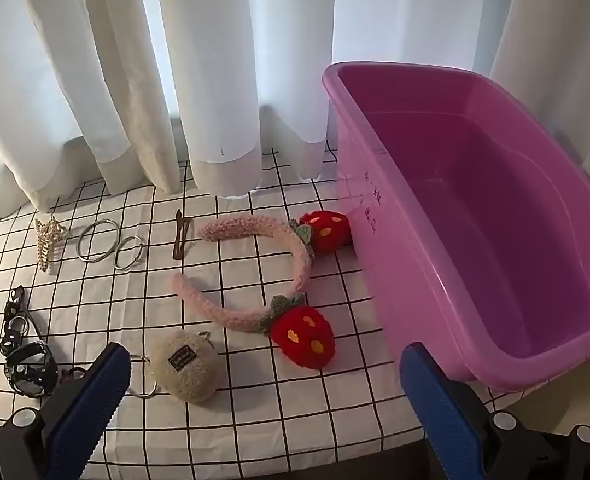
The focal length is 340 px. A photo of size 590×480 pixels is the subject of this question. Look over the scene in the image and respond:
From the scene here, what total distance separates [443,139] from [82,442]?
500 mm

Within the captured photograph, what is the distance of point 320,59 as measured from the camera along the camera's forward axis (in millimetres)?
343

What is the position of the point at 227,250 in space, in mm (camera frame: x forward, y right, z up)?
(407, -83, -12)

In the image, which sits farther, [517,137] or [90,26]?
[517,137]

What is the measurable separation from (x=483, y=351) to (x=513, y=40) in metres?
0.389

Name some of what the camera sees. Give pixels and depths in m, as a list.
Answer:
- empty purple plastic tub (482, 238): 0.423 m

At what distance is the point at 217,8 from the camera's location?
267 mm

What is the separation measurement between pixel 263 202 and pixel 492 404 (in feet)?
1.263

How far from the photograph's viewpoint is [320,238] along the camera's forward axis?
1.262ft

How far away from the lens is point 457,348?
162 millimetres

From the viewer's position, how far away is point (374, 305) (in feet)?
1.193

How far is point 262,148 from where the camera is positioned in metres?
0.519

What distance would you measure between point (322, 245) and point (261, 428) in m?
0.209

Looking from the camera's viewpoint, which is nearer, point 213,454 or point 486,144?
point 213,454

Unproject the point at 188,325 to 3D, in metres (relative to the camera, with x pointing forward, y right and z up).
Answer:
(0.345, -0.115, -0.093)

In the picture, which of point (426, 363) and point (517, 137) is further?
point (517, 137)

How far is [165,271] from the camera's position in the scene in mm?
386

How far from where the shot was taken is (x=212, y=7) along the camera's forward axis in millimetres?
264
